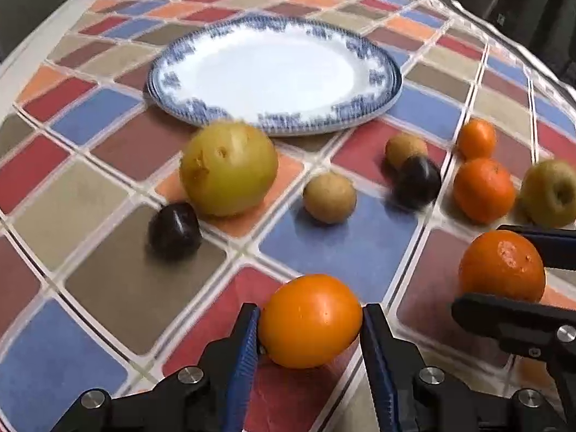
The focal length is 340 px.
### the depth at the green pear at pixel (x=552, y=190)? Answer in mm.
About 170mm.

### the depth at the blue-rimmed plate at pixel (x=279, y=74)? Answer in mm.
About 260mm.

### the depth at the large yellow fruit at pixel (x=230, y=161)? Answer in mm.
About 141mm.

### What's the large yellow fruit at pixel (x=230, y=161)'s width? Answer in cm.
About 4.6cm.

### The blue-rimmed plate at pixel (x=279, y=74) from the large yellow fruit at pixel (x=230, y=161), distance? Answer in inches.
About 6.1in.

